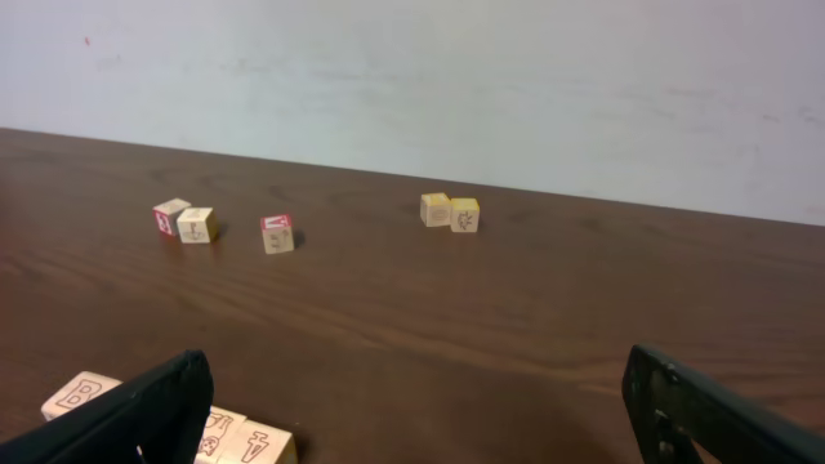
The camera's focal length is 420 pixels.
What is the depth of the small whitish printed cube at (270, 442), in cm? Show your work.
Real size ≈ 3.3 cm
Endpoints: (231, 442), (293, 442)
Size in pixels = 293 - 231 = 62 px
Distance from the camera = focal length · real size / size in pixels = 420 · 3.3 / 62 = 22.4 cm
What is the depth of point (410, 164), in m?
0.609
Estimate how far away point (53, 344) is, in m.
0.321
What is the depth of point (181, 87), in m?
0.645
